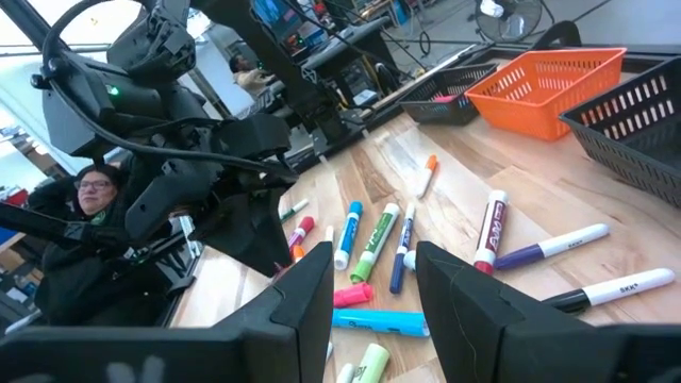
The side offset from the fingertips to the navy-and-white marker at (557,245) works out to 15.8 cm right.
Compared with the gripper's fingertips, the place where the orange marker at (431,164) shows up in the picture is higher.
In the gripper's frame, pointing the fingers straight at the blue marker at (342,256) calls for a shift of 1.1 cm left and 15.7 cm down.
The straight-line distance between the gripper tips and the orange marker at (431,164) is 39.2 cm.
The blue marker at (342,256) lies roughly 30.1 cm from the fingertips.
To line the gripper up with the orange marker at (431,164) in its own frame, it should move 11.3 cm right and 7.6 cm down.
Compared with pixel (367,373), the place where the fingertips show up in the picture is higher.
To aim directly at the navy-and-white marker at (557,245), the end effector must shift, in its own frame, down.
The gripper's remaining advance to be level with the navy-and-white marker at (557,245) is 14.2 cm.
